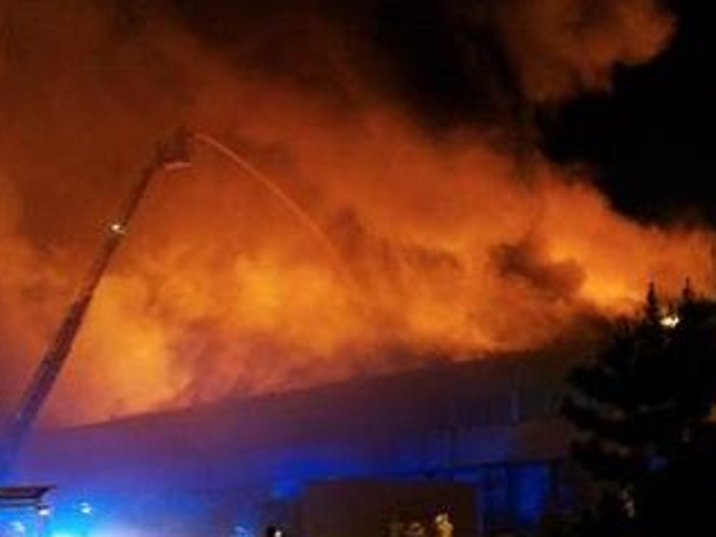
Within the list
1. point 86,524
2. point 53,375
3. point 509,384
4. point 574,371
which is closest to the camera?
point 574,371

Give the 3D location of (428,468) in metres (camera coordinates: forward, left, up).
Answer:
(63.53, -2.39, -6.81)

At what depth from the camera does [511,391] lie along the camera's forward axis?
62.5 m

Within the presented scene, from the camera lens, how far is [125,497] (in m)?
74.3

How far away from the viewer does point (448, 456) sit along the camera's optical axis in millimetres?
62930

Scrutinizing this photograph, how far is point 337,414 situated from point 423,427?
4834 mm

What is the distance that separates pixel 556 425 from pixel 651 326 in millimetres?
42438

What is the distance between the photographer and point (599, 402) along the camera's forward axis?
49.5 feet

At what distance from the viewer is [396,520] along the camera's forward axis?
45328 millimetres

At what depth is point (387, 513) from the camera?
54.8m

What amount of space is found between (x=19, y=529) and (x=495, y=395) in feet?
82.2

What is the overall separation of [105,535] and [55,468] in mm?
9109

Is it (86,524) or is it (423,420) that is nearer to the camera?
(86,524)

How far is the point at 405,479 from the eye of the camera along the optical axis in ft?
202

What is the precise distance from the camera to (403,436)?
65025 millimetres

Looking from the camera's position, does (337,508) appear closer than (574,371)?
No

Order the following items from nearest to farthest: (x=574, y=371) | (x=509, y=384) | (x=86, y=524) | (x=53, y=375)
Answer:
(x=574, y=371), (x=86, y=524), (x=509, y=384), (x=53, y=375)

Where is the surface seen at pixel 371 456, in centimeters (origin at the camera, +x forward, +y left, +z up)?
(6578, -48, -666)

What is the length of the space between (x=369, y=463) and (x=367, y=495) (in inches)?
322

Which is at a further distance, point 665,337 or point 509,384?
point 509,384

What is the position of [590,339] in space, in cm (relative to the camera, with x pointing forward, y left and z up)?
(6278, -785, -240)

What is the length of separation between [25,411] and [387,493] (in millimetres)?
22194

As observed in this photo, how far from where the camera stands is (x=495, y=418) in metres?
62.1
